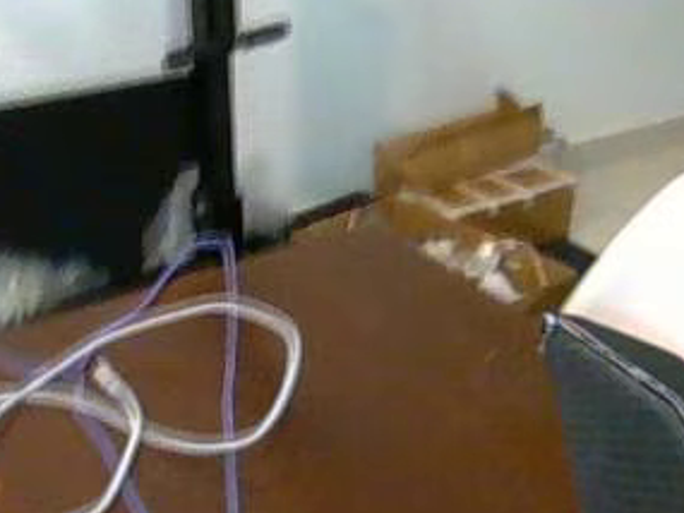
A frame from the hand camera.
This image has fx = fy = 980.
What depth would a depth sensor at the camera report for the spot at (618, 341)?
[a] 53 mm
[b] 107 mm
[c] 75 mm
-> b
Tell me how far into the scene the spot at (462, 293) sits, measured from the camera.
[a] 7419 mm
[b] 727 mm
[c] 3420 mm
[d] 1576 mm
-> b
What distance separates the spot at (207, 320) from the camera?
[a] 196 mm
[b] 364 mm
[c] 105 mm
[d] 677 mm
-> d
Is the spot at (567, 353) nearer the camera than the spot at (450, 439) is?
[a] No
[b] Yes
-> b
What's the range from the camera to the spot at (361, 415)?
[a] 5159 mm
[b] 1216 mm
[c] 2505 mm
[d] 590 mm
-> d
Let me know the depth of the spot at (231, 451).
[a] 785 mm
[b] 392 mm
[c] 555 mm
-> c
